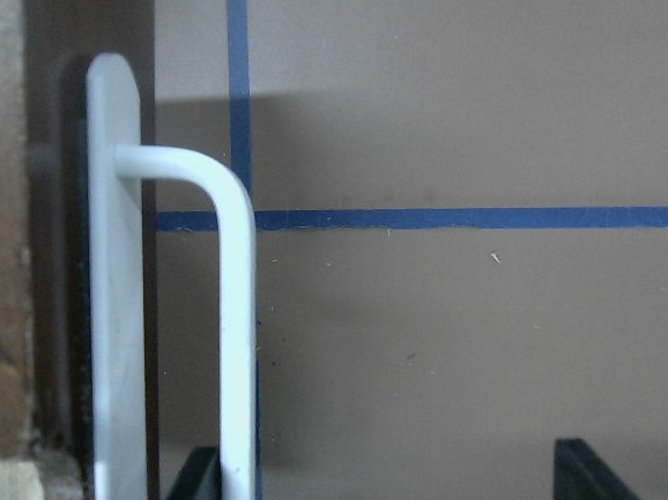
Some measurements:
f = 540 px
> Estimate the distance between the camera and the white bar handle at (234, 327). I need it in centimeters. Roughly is fine.
~14 centimetres
> Of the point at (646, 337) and the point at (12, 135), which sits deeper in the scene?
the point at (646, 337)
> How far is the point at (477, 268) from me, looking through this camera? I need it in centimeters. Roughly is fine.
~25 centimetres
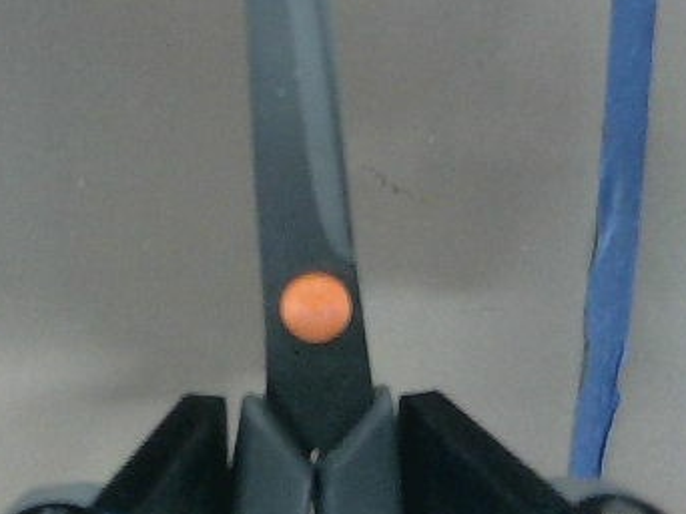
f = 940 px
> Estimate the distance between the camera and the point at (283, 41). I need it in centimeters. Roughly is fine.
~14 centimetres
> Of the scissors at (305, 229) and the point at (680, 374), which sits deeper in the scene?
the point at (680, 374)
> How far is the point at (121, 390) from me, looking through this camera? I need it in centimeters. Roughly is fine.
~23 centimetres
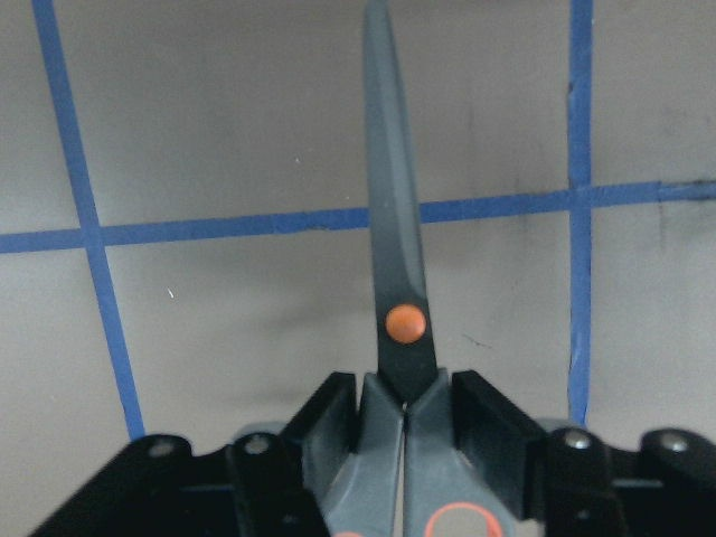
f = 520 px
> Estimate the distance between the camera and the blades at (397, 269). I need it in centimeters. Roughly is fine.
~14 centimetres
> How far is the point at (137, 321) from me, looking through this camera? I need it in centimeters. Roughly is fine.
~28 centimetres
